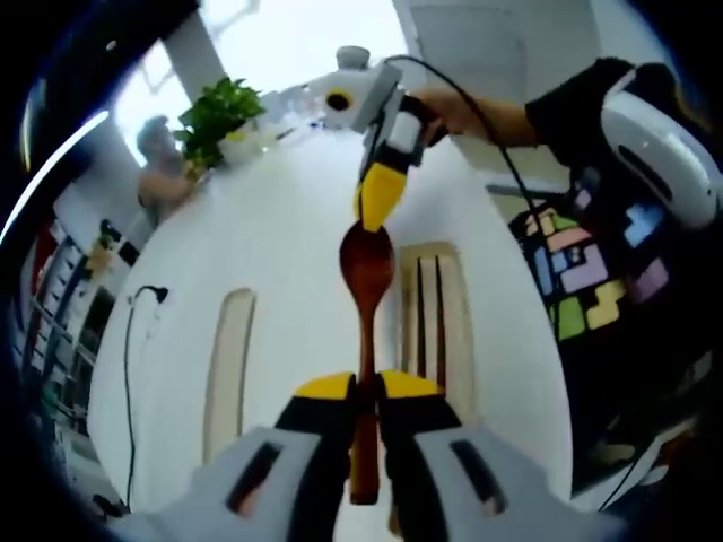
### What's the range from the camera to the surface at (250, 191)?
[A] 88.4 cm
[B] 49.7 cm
B

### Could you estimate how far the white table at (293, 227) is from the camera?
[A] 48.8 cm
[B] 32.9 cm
B

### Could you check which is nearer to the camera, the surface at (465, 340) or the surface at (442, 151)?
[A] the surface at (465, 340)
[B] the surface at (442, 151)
A

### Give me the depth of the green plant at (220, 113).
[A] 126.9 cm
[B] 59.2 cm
B

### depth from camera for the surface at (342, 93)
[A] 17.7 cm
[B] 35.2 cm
A

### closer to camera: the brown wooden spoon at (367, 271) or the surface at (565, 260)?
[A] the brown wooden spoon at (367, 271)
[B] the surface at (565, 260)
A

